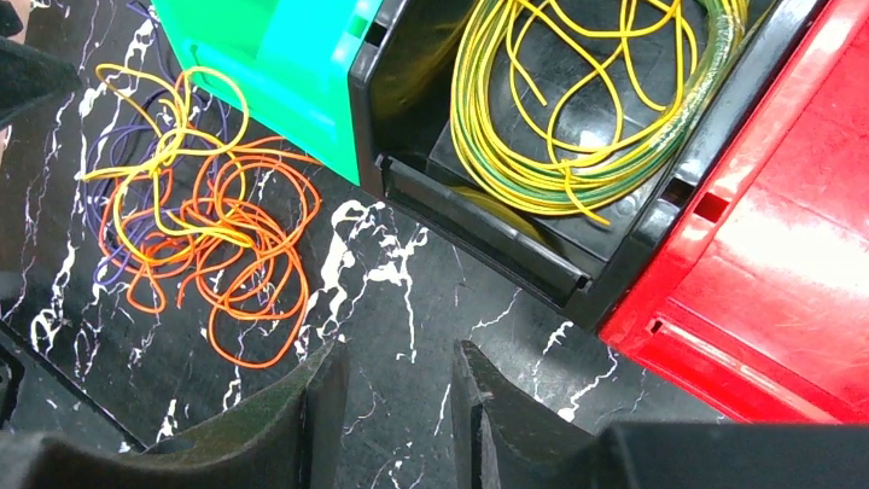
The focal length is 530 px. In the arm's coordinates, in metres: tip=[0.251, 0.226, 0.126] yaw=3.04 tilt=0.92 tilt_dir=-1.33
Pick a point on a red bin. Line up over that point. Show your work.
Red bin: pixel (804, 272)
Where the gripper would land: (498, 319)
Offset right in the picture ≈ 0.122 m
Offset up in the picture ≈ 0.022 m
Picture right, in the arm's axes = (cos(yaw), sin(yaw)) = (cos(3.04), sin(3.04)) = (-0.995, 0.101)
Picture up, in the arm's axes = (-sin(yaw), cos(yaw)) = (-0.101, -0.995)
Move = offset right · picture right + offset up · picture up = 0.122 · (-0.995, 0.101) + 0.022 · (-0.101, -0.995) = (-0.124, -0.010) m
Target = tip + move = (0.251, 0.226) + (-0.124, -0.010) = (0.127, 0.216) m
Length of the move = √((-0.124)² + (-0.010)²) = 0.124 m
Lined up to begin with (within 0.02 m)? 0.124 ≥ 0.02, so no
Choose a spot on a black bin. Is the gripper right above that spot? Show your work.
Black bin: pixel (478, 223)
Where the gripper would land: (498, 319)
Offset right in the picture ≈ 0.004 m
Offset up in the picture ≈ 0.042 m
Picture right, in the arm's axes = (cos(yaw), sin(yaw)) = (cos(3.04), sin(3.04)) = (-0.995, 0.101)
Picture up, in the arm's axes = (-sin(yaw), cos(yaw)) = (-0.101, -0.995)
Move = offset right · picture right + offset up · picture up = 0.004 · (-0.995, 0.101) + 0.042 · (-0.101, -0.995) = (-0.008, -0.041) m
Target = tip + move = (0.251, 0.226) + (-0.008, -0.041) = (0.243, 0.185) m
Length of the move = √((-0.008)² + (-0.041)²) = 0.042 m
Lined up (within 0.02 m)? 0.042 ≥ 0.02, so no
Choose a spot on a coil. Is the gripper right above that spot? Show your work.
Coil: pixel (587, 103)
Where the gripper would land: (498, 319)
Offset right in the picture ≈ 0.042 m
Offset up in the picture ≈ 0.096 m
Picture right, in the arm's axes = (cos(yaw), sin(yaw)) = (cos(3.04), sin(3.04)) = (-0.995, 0.101)
Picture up, in the arm's axes = (-sin(yaw), cos(yaw)) = (-0.101, -0.995)
Move = offset right · picture right + offset up · picture up = 0.042 · (-0.995, 0.101) + 0.096 · (-0.101, -0.995) = (-0.051, -0.091) m
Target = tip + move = (0.251, 0.226) + (-0.051, -0.091) = (0.200, 0.135) m
Length of the move = √((-0.051)² + (-0.091)²) = 0.104 m
Lined up (within 0.02 m)? 0.104 ≥ 0.02, so no
